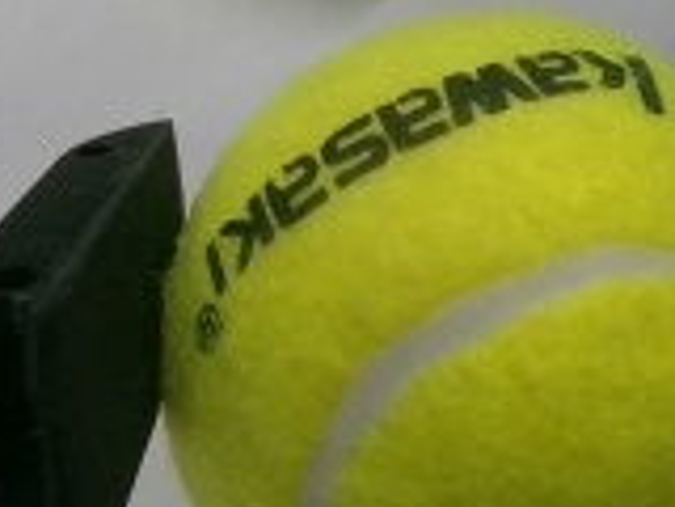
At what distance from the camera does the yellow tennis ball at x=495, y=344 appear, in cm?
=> 5.8 cm
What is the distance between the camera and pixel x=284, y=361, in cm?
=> 6.4 cm
